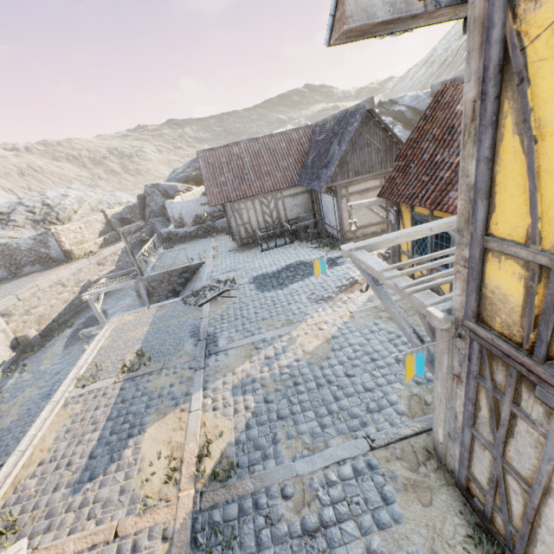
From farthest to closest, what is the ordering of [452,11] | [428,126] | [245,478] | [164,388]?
[428,126]
[164,388]
[245,478]
[452,11]

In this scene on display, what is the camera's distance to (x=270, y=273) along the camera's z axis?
12938 millimetres

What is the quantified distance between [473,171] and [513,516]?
3.89 meters

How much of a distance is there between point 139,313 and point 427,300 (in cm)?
1175

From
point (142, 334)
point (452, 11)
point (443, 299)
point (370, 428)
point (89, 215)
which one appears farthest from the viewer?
point (89, 215)

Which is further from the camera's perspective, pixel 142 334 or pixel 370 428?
pixel 142 334

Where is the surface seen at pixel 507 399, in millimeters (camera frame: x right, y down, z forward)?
(2297, 1219, 2758)

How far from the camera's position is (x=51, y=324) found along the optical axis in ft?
67.9

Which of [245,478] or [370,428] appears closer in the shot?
[245,478]

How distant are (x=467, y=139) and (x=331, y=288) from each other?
8210 millimetres

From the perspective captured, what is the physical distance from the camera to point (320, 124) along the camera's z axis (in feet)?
55.0

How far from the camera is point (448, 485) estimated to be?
4.24 m

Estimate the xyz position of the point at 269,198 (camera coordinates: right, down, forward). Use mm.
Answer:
(-444, -4728, 16719)

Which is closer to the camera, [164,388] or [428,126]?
[164,388]

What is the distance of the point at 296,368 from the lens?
7.14 metres

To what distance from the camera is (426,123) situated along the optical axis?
8531mm

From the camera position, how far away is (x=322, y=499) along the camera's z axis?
14.5 ft

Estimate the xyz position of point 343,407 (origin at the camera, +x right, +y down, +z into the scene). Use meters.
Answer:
(1.40, 2.74, 5.84)

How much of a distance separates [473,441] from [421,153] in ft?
25.3

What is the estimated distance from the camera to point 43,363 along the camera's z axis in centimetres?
1659

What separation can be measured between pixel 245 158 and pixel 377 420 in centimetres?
1614

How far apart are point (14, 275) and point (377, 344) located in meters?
31.1

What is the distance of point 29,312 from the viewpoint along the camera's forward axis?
19453mm
